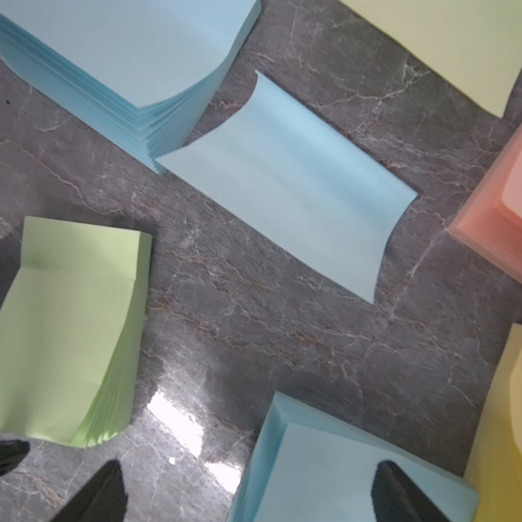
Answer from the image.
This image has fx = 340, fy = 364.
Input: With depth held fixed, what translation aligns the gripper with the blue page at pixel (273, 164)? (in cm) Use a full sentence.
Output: The end effector points straight at the blue page at pixel (273, 164) after shifting 1.0 centimeters to the right and 6.7 centimeters up.
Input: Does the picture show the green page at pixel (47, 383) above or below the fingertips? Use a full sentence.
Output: In the picture, the green page at pixel (47, 383) is above the fingertips.
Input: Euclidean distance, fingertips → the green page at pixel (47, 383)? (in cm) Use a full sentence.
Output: The green page at pixel (47, 383) lies roughly 8.8 centimeters from the fingertips.
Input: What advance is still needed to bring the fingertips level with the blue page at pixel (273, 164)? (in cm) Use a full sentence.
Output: Depth-wise, along the approach, the blue page at pixel (273, 164) lies in front of the fingers by 8.4 centimeters.
